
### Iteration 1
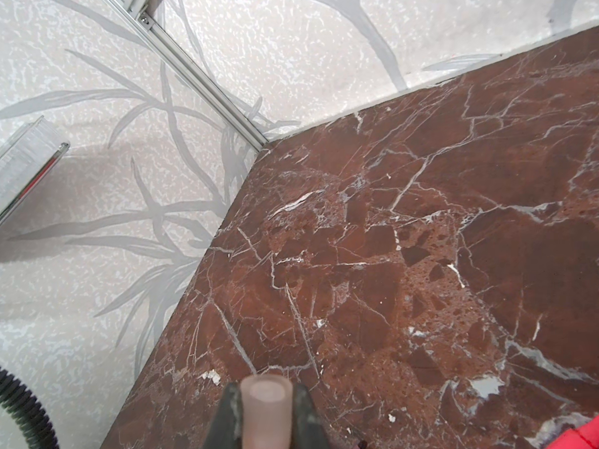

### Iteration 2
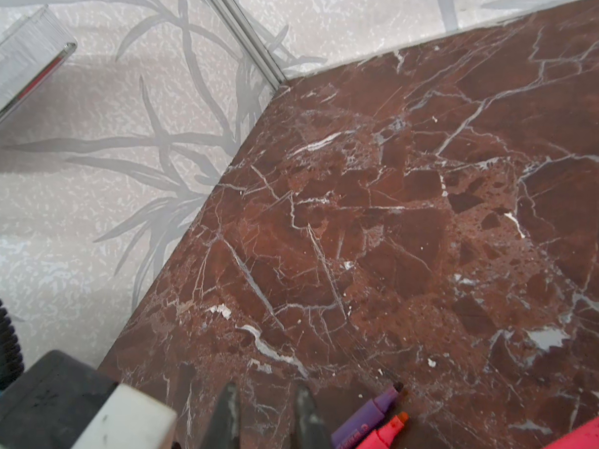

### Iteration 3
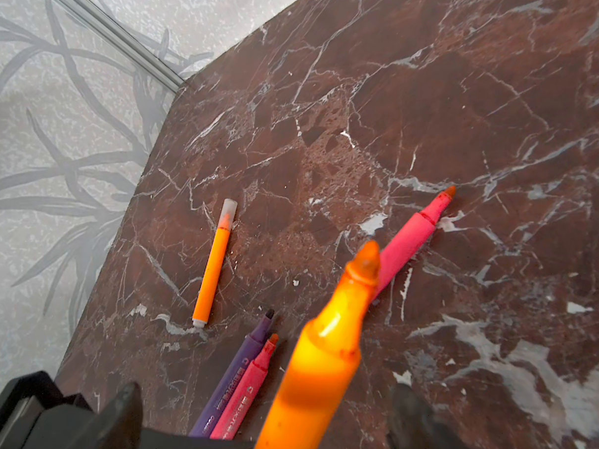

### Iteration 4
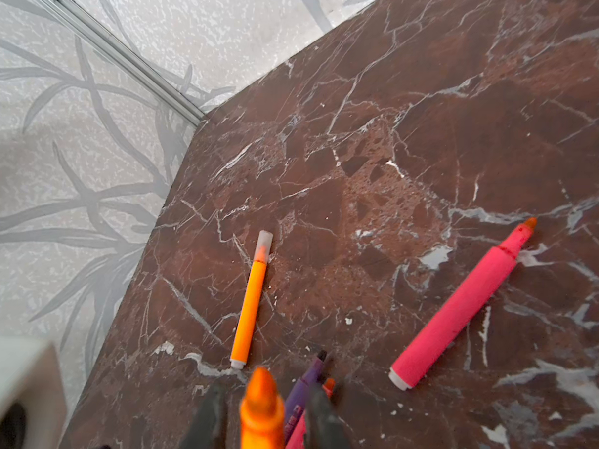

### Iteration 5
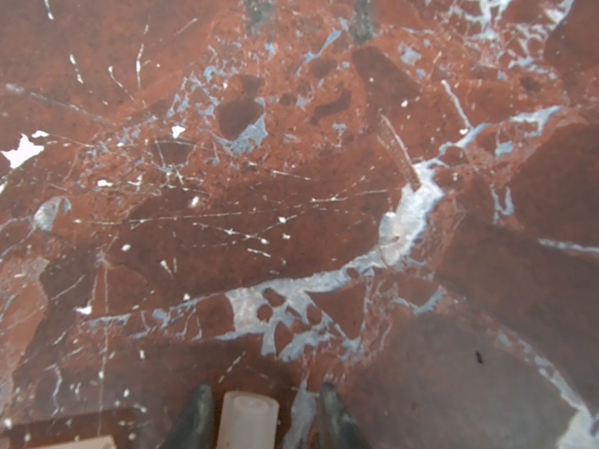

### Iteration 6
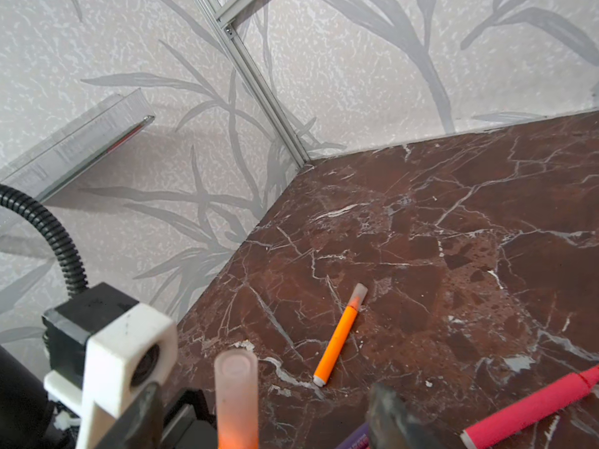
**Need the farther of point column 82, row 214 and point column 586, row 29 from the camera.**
point column 82, row 214

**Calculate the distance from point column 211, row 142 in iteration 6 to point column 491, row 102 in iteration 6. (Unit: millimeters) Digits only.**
559

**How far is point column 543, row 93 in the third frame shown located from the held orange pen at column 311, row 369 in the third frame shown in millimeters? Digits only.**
227

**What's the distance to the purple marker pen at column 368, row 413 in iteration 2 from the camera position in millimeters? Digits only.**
277

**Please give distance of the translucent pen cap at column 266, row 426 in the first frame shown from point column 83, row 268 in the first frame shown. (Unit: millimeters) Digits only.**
658

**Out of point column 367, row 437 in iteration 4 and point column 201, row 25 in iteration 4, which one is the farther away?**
point column 201, row 25 in iteration 4

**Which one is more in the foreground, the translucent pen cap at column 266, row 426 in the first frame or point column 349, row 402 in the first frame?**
translucent pen cap at column 266, row 426 in the first frame

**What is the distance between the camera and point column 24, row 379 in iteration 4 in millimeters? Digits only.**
58

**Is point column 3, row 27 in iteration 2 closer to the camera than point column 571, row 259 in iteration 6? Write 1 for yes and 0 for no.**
0

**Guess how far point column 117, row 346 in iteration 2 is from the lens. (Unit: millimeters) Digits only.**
547

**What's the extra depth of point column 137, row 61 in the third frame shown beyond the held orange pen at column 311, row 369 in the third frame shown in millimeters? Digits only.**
625

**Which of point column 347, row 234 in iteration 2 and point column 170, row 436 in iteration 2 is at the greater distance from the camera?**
point column 347, row 234 in iteration 2

